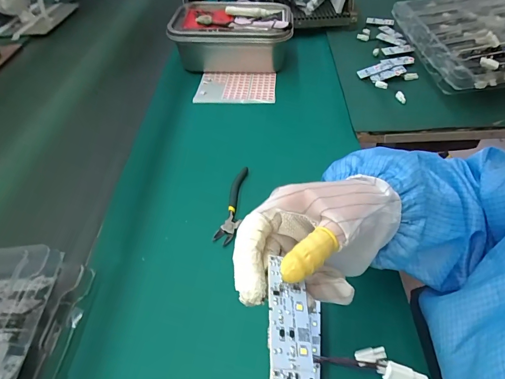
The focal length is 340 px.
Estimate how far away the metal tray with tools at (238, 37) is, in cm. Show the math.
Endpoints: (166, 32), (293, 34)
Real size: about 26.6 cm
Apparent size = sqrt((293 - 166)^2 + (34 - 32)^2) = 127 px
Distance = focal length * real size / apparent size = 340 * 26.6 / 127 = 71.2 cm
